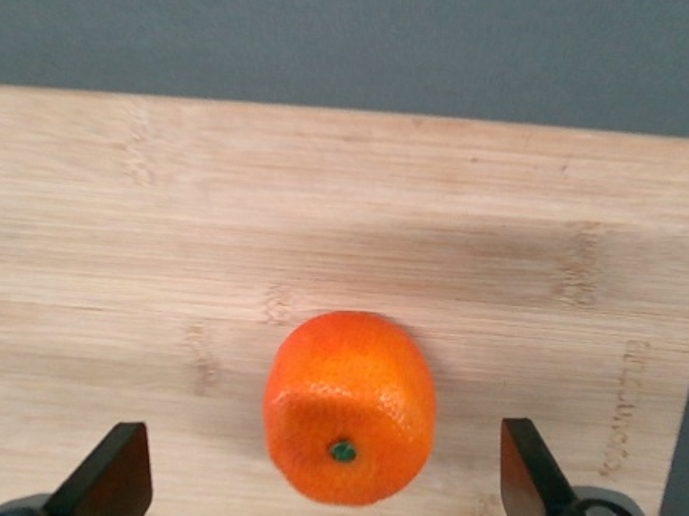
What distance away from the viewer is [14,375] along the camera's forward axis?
0.281m

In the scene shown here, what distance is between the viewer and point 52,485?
0.974 feet

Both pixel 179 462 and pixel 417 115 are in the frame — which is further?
pixel 179 462

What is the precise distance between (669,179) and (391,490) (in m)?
0.162

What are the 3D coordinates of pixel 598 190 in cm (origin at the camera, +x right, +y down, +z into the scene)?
(10.2, -2.7, 23.7)

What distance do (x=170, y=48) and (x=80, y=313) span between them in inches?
4.77

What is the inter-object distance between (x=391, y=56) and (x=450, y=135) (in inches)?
1.59

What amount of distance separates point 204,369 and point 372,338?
0.280ft

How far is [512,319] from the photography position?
0.835ft

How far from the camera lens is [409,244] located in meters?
0.249

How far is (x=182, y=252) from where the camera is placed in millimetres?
258

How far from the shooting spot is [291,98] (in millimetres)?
247

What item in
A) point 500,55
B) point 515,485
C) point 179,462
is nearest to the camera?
point 515,485

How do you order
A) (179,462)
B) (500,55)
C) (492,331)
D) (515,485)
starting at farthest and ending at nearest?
(179,462) > (492,331) > (500,55) > (515,485)

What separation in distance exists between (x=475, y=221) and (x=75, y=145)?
166 millimetres

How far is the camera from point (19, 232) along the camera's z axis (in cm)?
26.0

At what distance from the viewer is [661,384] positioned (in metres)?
0.259

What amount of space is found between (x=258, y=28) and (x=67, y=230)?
117 millimetres

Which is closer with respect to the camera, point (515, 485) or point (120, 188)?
point (515, 485)

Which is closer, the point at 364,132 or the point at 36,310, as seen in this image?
the point at 364,132

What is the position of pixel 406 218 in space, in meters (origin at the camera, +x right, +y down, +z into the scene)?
(0.026, -0.016, 0.246)

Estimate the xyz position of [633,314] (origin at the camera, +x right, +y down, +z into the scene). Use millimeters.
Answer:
(122, 24, 250)

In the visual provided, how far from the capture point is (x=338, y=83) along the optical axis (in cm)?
24.4
